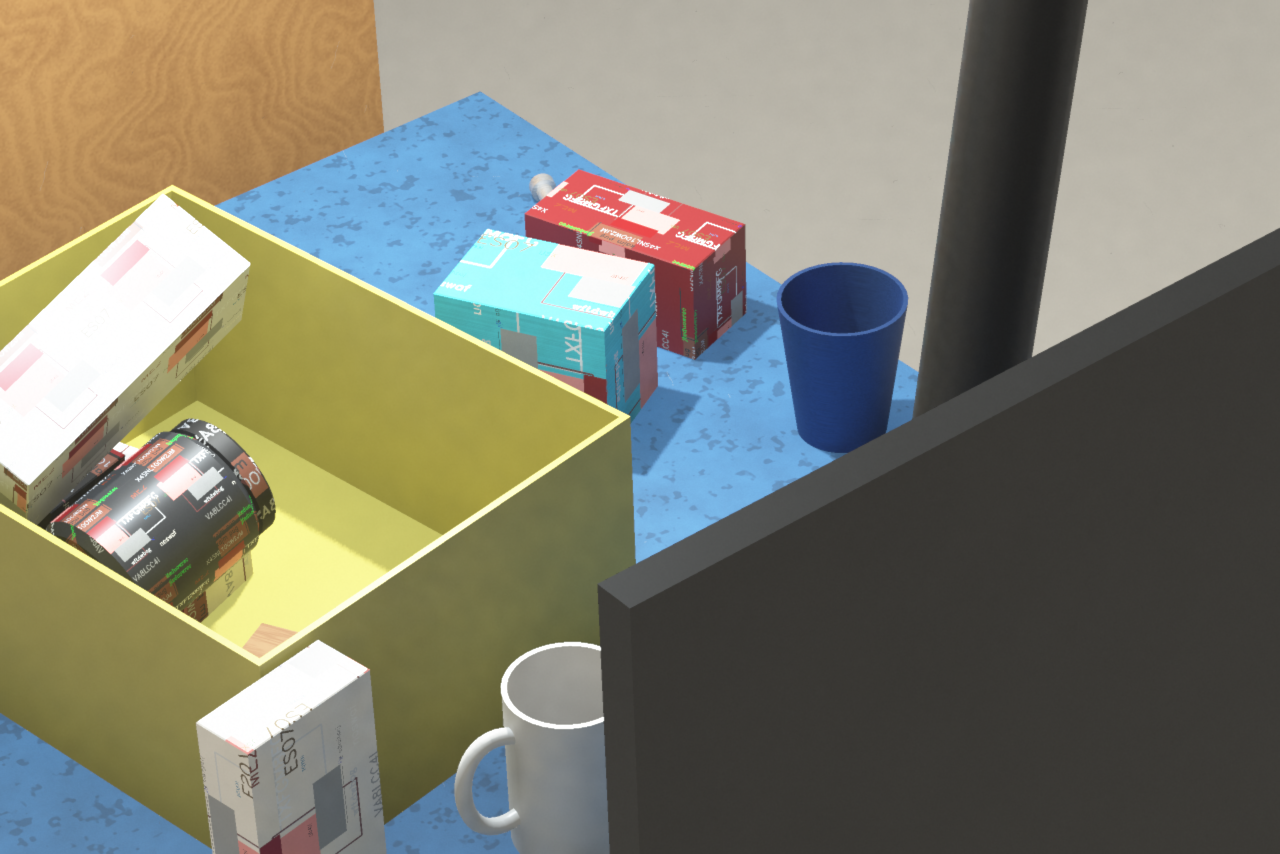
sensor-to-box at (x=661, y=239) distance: 2.55 m.
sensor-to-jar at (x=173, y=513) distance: 2.21 m.
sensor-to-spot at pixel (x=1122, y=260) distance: 4.36 m.
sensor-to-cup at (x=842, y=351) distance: 2.42 m.
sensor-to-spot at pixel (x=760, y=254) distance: 4.39 m.
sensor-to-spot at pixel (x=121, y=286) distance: 2.25 m.
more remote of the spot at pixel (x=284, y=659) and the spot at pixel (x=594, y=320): The spot at pixel (x=594, y=320).
